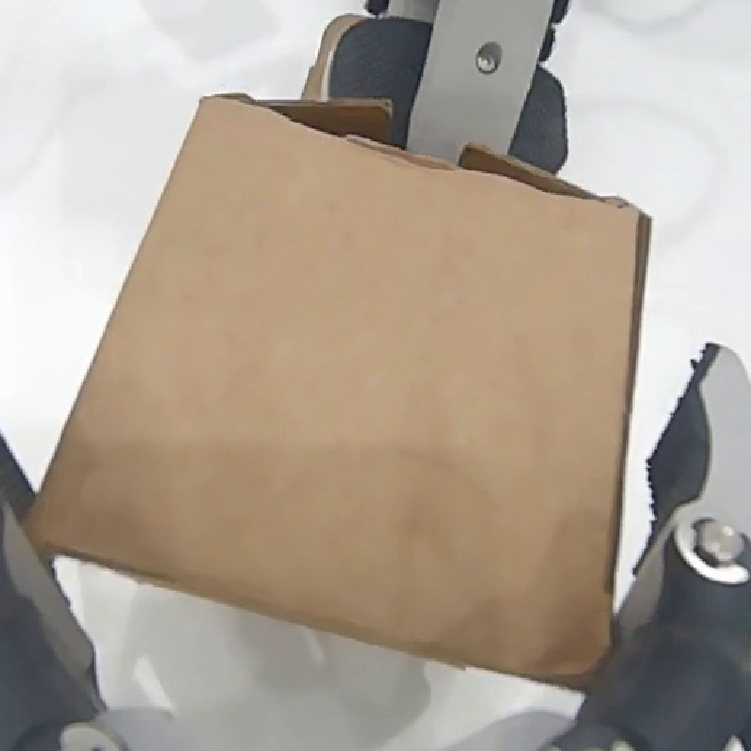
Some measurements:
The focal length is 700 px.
the carton at (358, 408) aperture needed:
8.3 cm.
